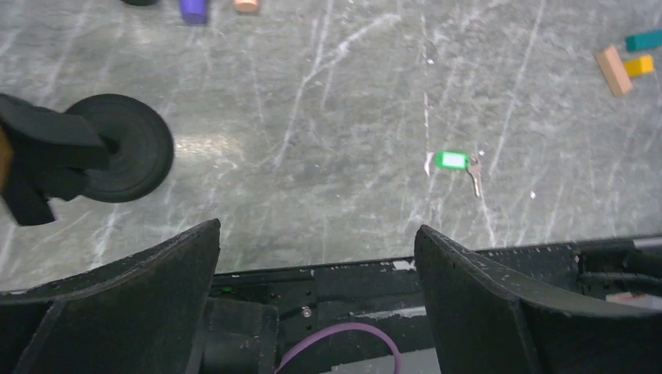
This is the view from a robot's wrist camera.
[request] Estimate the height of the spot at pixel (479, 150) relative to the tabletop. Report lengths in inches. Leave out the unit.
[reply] 0.0
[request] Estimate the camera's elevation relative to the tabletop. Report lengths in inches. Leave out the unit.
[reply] 15.5
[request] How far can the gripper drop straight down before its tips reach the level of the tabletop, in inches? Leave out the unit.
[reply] 9.7
